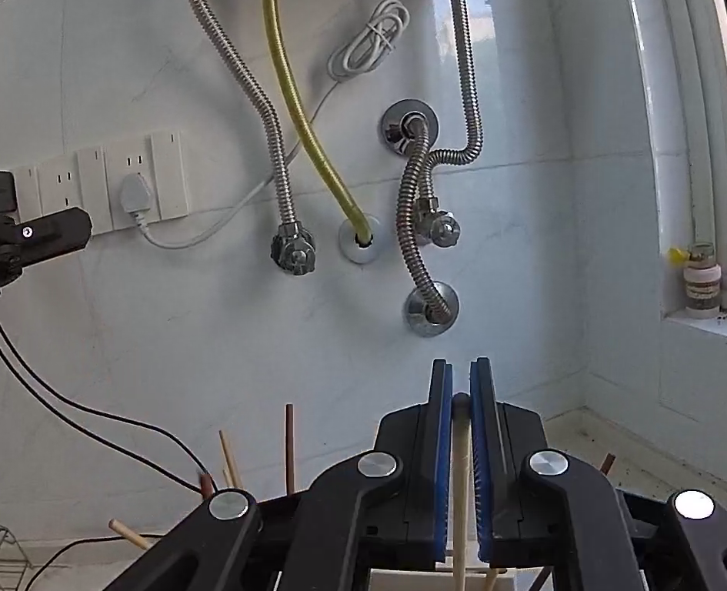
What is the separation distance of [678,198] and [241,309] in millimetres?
495

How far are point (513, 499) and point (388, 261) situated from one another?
456 millimetres

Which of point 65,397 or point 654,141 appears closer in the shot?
point 654,141

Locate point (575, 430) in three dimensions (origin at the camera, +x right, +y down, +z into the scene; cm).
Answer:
(30.5, 20.6, 63.0)

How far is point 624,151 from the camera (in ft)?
1.499

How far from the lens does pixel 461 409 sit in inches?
4.66

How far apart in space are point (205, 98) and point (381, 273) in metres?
0.271

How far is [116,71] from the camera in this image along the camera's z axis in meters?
0.412

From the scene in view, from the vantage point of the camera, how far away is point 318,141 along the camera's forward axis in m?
0.479

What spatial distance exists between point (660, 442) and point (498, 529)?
55.7cm

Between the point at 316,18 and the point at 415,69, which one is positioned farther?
the point at 415,69

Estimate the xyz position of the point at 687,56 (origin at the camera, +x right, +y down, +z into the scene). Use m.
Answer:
(0.348, -0.265, 0.382)

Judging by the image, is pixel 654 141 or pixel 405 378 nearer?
pixel 654 141

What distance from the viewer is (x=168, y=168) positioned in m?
0.438

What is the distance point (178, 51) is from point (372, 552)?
500 mm

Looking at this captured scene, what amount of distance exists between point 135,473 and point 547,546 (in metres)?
0.566

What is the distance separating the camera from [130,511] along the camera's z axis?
1.670ft

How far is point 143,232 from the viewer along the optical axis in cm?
43.7

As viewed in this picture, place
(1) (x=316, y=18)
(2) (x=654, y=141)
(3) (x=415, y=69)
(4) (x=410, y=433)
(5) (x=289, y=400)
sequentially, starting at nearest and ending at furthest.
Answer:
(4) (x=410, y=433), (2) (x=654, y=141), (1) (x=316, y=18), (3) (x=415, y=69), (5) (x=289, y=400)

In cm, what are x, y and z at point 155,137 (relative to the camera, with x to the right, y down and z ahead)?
(-21.7, -15.1, 42.8)

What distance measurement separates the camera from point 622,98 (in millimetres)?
434

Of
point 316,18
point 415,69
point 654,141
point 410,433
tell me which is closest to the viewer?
point 410,433

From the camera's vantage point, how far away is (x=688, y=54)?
14.97 inches
